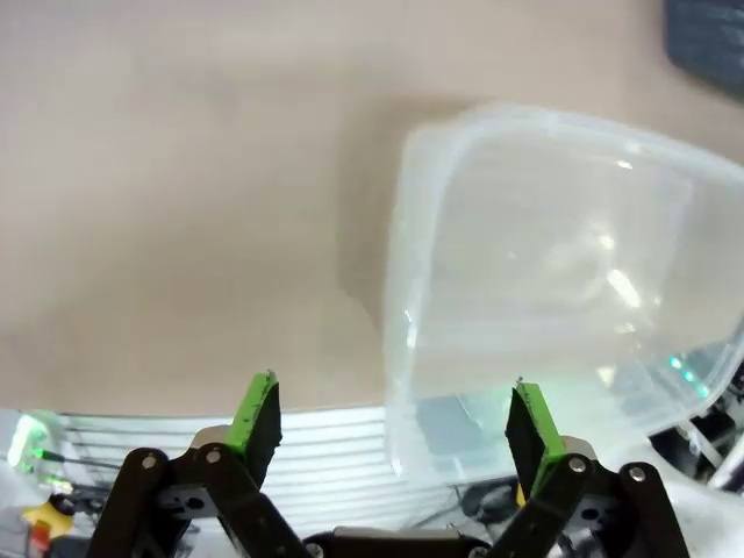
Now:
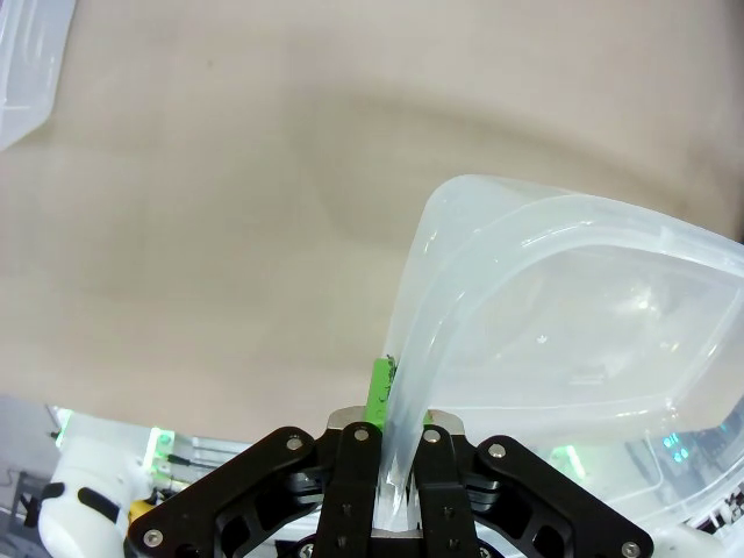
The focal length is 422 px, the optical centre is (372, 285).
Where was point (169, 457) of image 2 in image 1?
[44, 453]
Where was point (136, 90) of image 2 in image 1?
out of view
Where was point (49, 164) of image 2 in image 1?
out of view
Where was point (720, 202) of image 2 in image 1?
out of view
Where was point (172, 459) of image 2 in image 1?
[47, 456]
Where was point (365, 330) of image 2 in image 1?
[55, 238]
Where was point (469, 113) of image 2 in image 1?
out of view
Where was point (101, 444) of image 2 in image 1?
out of view
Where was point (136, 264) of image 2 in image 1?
out of view
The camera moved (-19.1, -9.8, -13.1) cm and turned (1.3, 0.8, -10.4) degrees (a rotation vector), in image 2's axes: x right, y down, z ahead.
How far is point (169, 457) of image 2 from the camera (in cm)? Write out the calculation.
Match in image 1: (44, 453)
Lens distortion: too large to triangulate
Depth by eye ≈ 53.5 cm
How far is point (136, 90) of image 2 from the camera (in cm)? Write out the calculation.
Match in image 1: out of view, so can't triangulate
Depth by eye ≈ 23.1 cm
